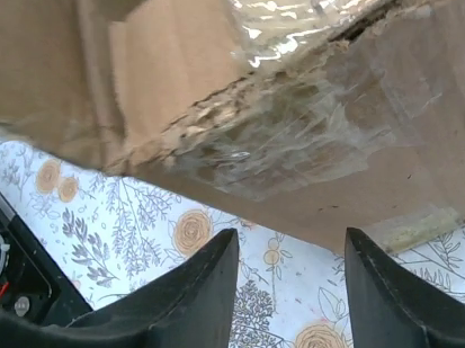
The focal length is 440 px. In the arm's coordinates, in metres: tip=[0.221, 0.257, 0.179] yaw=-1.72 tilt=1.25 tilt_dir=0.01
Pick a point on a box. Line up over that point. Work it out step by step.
Box: pixel (366, 136)
Going straight down, the gripper lands at: (402, 286)
Error right in the picture ≈ 0.031 m, ignoring height (the point only appears left of the landing spot because of the viewpoint)
Error up in the picture ≈ 0.028 m
Picture right, in the arm's axes = (cos(yaw), sin(yaw)) = (cos(-1.72), sin(-1.72)) = (-0.149, -0.989)
Picture up, in the arm's axes = (-sin(yaw), cos(yaw)) = (0.989, -0.149)
Move = error right × picture right + error up × picture up = 0.031 × (-0.149, -0.989) + 0.028 × (0.989, -0.149) = (0.023, -0.035) m
Target = tip + move = (0.221, 0.257) + (0.023, -0.035) = (0.244, 0.222) m
Length of the move = √(0.023² + (-0.035)²) = 0.042 m
Lined up before moving (within 0.02 m)? 0.042 ≥ 0.02, so no
